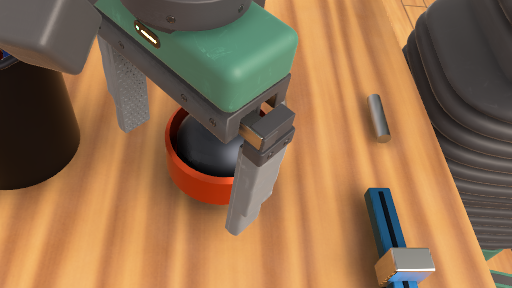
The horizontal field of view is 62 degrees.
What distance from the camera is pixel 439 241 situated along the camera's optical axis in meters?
0.406

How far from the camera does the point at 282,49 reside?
0.629 feet

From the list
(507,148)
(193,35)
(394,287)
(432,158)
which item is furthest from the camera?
(507,148)

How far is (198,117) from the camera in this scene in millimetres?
214

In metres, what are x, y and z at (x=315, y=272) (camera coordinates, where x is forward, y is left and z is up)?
(0.371, -0.052, -0.112)

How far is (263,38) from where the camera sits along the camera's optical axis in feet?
0.621

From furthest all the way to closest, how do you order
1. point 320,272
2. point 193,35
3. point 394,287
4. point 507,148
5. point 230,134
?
point 507,148, point 320,272, point 394,287, point 230,134, point 193,35

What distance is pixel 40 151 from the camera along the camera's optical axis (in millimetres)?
361

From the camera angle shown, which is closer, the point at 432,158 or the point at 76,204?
the point at 76,204

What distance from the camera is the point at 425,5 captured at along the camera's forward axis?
2.072 m

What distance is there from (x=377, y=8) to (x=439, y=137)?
0.212 metres

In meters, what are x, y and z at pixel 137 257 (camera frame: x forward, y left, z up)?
(0.358, 0.100, -0.095)

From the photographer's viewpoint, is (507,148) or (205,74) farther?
(507,148)

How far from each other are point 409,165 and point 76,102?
0.360 meters

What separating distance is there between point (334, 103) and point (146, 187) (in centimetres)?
23.5

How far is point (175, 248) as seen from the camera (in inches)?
14.46

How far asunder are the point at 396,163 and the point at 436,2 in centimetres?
37.7

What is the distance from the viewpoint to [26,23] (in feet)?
0.405

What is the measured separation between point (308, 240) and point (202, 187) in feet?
0.367

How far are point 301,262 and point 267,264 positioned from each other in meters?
0.030

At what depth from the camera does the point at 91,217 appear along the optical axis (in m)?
0.374

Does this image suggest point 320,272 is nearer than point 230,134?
No

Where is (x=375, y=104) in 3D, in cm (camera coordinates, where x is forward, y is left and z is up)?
(48.4, -13.6, 4.5)
